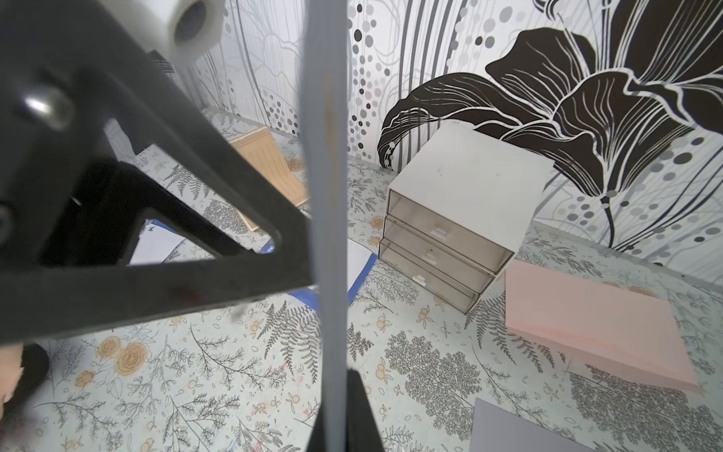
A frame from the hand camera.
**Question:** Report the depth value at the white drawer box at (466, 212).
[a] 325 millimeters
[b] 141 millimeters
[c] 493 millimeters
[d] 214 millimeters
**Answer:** a

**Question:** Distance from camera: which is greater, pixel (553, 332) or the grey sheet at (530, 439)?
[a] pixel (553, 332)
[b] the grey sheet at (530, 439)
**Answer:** a

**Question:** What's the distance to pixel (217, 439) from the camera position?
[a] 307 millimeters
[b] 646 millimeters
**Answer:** a

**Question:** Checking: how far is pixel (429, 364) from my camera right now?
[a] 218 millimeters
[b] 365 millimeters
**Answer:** b

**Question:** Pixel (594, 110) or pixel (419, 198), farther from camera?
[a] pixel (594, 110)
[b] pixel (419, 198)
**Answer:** a

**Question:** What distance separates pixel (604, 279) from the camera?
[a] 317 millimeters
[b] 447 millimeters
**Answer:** b

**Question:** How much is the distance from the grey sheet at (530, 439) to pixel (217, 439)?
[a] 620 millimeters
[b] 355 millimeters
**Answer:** b

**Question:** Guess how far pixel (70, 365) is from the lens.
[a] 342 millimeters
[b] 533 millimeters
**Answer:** a

